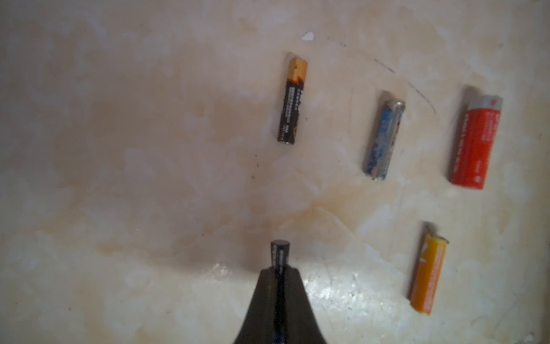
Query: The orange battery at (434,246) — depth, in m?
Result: 0.109 m
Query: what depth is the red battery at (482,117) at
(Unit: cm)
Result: 10.4 cm
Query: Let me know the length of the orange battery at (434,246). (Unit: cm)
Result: 4.3 cm
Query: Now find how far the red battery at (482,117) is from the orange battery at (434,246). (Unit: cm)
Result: 7.1 cm
